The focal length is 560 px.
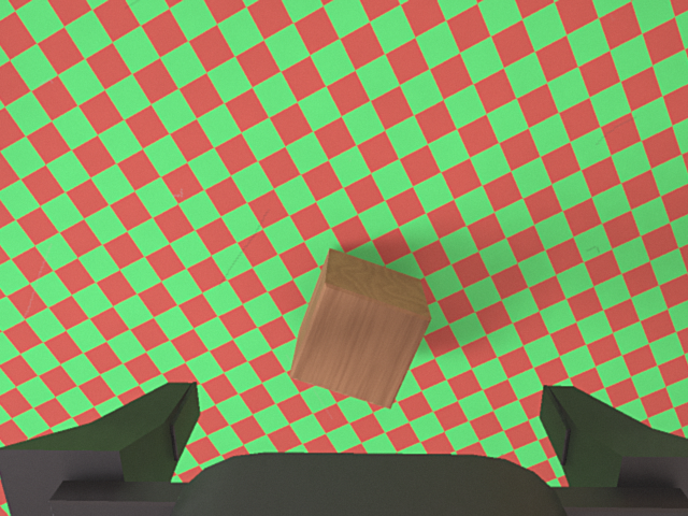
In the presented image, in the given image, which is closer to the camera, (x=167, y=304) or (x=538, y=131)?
(x=538, y=131)

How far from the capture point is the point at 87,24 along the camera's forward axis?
0.18 metres

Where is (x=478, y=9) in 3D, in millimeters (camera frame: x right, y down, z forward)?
(42, -77, 174)

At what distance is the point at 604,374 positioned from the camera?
0.21m

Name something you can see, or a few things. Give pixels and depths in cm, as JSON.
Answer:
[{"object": "block", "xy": [360, 329], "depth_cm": 17.2}]

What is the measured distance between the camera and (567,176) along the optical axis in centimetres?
19.0

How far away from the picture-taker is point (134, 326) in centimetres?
21.2

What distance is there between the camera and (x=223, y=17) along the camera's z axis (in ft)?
0.58

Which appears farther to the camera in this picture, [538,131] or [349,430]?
[349,430]

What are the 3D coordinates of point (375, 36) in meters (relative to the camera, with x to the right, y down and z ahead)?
(0.010, -0.070, 0.177)

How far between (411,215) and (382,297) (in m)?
0.04

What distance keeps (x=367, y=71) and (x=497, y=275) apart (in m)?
0.09

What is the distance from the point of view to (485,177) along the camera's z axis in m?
0.19

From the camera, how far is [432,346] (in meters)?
0.21

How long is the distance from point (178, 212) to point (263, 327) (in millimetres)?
52

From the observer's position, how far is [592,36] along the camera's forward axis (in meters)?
0.17

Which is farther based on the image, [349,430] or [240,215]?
[349,430]
